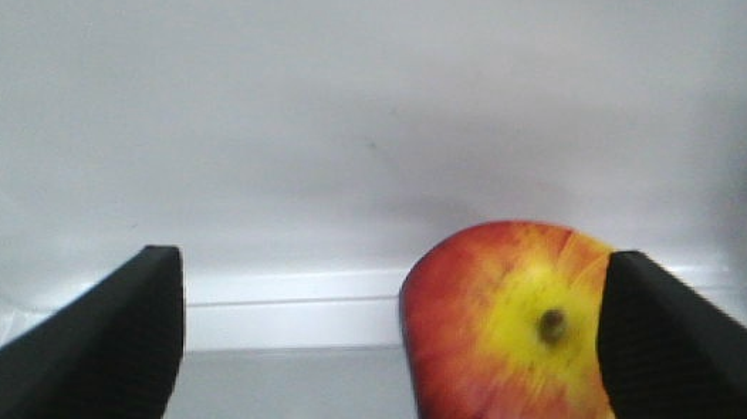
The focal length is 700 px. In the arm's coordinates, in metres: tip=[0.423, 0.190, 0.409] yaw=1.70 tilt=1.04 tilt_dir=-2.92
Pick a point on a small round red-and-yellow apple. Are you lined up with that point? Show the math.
Small round red-and-yellow apple: pixel (513, 351)
Spot straight below the gripper: (437, 405)
Error right in the picture ≈ 0.019 m
Error up in the picture ≈ 0.011 m
Picture right, in the arm's axes = (cos(yaw), sin(yaw)) = (cos(1.70), sin(1.70)) = (-0.129, 0.992)
Picture up, in the arm's axes = (-sin(yaw), cos(yaw)) = (-0.992, -0.129)
Move = error right × picture right + error up × picture up = 0.019 × (-0.129, 0.992) + 0.011 × (-0.992, -0.129) = (-0.013, 0.017) m
Target = tip + move = (0.423, 0.190) + (-0.013, 0.017) = (0.410, 0.207) m
Length of the move = √((-0.013)² + 0.017²) = 0.021 m
Lined up (within 0.02 m)? 0.021 ≥ 0.02, so no
